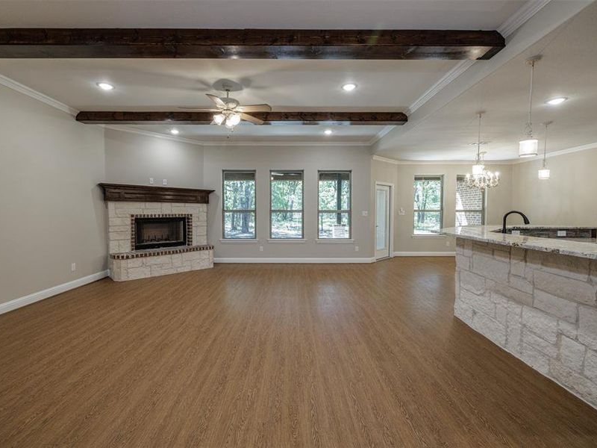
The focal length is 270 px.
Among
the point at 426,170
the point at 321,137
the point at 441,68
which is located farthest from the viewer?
the point at 426,170

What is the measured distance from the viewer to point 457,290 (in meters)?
3.39

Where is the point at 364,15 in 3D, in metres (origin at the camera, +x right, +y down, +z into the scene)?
(0.55, -1.74, 2.26)

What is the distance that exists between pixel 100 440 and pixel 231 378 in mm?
848

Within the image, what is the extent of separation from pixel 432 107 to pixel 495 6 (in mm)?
1595

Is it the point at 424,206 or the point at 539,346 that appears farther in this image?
the point at 424,206

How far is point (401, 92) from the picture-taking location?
362 centimetres

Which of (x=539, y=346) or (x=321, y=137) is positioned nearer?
(x=539, y=346)

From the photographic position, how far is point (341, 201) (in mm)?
6694

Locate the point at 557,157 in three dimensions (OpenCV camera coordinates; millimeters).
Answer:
(5992, -1532, 6329)

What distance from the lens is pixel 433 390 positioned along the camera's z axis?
202 centimetres

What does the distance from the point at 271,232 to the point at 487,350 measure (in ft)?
15.9

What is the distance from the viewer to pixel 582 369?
1.95 metres

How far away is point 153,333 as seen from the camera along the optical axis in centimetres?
287

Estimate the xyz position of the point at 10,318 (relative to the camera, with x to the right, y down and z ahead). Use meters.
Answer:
(-3.47, 1.14, 3.20)

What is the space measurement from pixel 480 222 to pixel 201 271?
24.5ft

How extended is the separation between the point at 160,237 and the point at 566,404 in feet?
20.8

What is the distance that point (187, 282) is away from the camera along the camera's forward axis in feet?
15.9

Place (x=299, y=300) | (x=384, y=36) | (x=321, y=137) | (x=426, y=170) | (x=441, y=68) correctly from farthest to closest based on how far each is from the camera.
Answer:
(x=426, y=170), (x=321, y=137), (x=299, y=300), (x=441, y=68), (x=384, y=36)

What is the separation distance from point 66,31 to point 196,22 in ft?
3.98

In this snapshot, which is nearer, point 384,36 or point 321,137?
point 384,36

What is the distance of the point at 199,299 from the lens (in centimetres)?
398

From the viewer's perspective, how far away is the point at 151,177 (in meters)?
5.64
